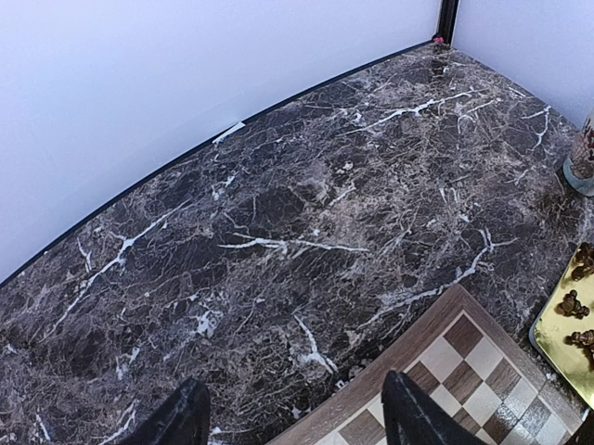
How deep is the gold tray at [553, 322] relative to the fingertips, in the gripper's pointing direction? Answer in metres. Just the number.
0.130

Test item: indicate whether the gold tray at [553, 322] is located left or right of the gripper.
right

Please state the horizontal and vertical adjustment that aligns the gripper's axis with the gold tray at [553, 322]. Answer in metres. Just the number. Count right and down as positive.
(0.292, 0.118)

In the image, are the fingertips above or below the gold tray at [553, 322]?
below

